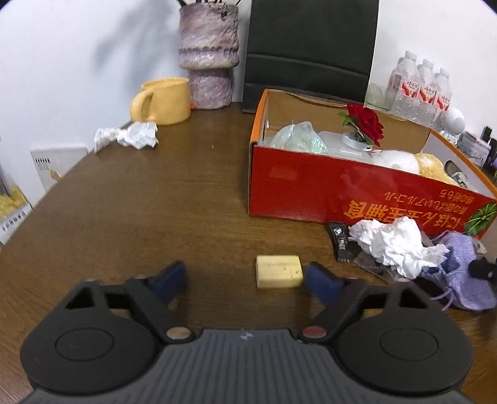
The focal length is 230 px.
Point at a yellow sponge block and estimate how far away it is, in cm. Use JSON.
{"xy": [275, 271], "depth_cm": 15.0}
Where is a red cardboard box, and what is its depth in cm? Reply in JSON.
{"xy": [307, 187], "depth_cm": 17.8}
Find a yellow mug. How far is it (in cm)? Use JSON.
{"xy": [163, 101], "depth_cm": 35.4}
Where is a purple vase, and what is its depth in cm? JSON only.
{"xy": [207, 25], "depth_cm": 33.2}
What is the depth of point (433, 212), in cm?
17.4
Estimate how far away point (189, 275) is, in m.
0.16
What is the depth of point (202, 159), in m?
0.29
